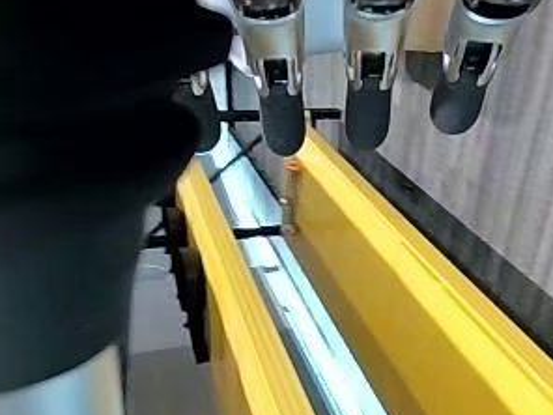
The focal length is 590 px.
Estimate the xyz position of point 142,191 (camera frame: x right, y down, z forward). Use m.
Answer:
(-0.014, -0.002, 0.064)

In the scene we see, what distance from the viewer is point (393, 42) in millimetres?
151

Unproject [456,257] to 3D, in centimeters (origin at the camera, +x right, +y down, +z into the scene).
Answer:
(35.1, 9.6, 111.1)

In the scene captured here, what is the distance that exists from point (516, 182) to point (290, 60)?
2.710 ft

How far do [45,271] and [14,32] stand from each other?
23mm

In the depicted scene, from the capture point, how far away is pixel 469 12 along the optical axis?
125mm

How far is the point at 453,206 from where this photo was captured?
1.098 metres

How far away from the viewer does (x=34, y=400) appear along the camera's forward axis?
69 millimetres

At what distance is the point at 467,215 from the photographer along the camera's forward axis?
3.442 feet

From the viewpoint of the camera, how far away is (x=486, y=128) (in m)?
0.952

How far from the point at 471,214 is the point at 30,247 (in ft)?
3.448

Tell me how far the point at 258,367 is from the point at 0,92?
629 millimetres

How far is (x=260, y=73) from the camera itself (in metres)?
0.169

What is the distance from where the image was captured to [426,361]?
899mm

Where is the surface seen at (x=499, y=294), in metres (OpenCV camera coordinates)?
(0.389, 0.152, 0.986)

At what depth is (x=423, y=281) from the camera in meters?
0.874
